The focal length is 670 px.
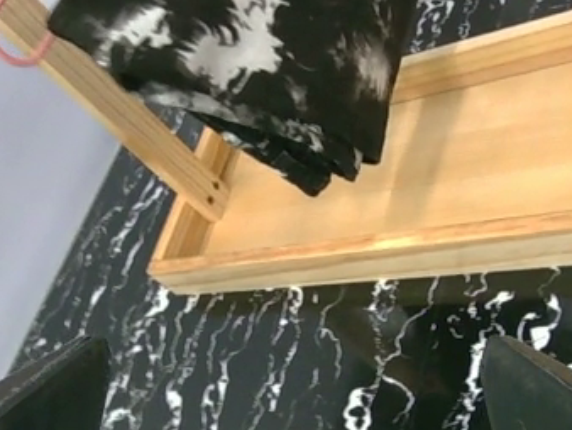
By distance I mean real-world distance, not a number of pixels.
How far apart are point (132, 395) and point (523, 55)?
0.529 meters

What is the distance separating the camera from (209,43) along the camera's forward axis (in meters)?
0.423

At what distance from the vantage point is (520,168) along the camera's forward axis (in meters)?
0.590

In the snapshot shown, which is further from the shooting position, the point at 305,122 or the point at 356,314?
the point at 356,314

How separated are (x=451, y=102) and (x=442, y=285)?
21.5 centimetres

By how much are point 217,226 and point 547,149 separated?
38.0 centimetres

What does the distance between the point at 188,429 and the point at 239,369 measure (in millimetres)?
75

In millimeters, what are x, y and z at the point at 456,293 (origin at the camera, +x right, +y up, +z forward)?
(144, -67, 557)

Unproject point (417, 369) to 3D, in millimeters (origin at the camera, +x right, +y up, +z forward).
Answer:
(108, -127, 534)

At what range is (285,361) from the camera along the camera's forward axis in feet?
2.029

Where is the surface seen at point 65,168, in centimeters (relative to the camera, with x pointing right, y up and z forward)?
(-35.1, 7.3, 107.0)

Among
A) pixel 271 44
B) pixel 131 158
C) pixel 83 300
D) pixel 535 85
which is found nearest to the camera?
pixel 271 44

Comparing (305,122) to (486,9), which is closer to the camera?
(305,122)

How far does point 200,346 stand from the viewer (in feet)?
2.272

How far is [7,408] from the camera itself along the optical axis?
0.099 m

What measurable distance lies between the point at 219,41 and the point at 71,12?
92 millimetres

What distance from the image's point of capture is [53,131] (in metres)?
1.059

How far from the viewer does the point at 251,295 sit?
0.696 meters

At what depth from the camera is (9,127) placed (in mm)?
999

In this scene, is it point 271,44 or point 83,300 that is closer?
point 271,44

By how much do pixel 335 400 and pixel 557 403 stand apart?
1.564 feet

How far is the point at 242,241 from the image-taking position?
29.36 inches

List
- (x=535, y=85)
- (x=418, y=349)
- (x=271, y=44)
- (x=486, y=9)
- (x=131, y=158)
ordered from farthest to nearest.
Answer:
(x=131, y=158)
(x=486, y=9)
(x=535, y=85)
(x=418, y=349)
(x=271, y=44)
